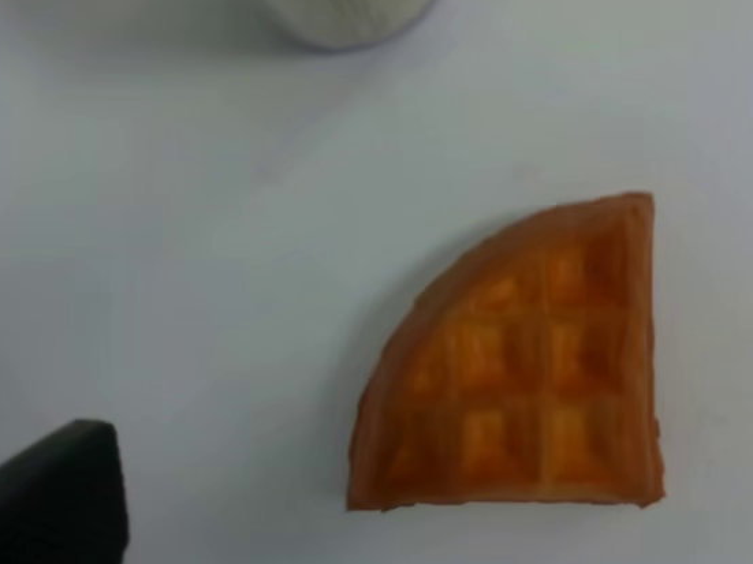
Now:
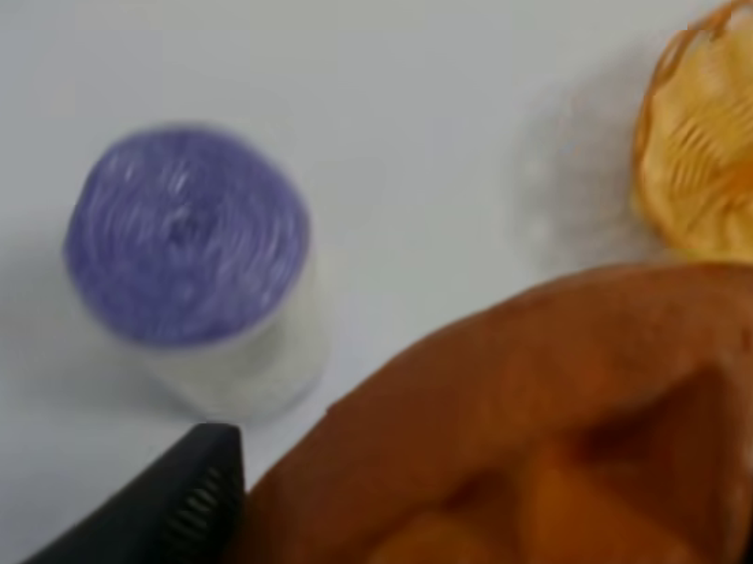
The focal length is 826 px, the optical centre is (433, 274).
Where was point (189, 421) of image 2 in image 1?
[308, 83]
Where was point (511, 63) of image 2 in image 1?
out of view
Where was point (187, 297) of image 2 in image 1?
out of view
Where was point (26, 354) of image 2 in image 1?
[79, 36]
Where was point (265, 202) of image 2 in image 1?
out of view
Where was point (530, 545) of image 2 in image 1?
moved
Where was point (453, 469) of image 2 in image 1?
moved
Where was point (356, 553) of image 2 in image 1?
moved
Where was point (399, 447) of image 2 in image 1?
moved
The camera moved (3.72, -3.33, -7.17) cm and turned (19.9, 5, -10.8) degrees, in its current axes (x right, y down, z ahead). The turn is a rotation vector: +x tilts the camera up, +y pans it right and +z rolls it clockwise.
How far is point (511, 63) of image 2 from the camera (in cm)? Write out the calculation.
In image 1: out of view, so can't triangulate
Estimated depth: about 35.5 cm
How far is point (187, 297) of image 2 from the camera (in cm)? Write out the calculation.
In image 1: out of view, so can't triangulate
Estimated depth: about 20.1 cm
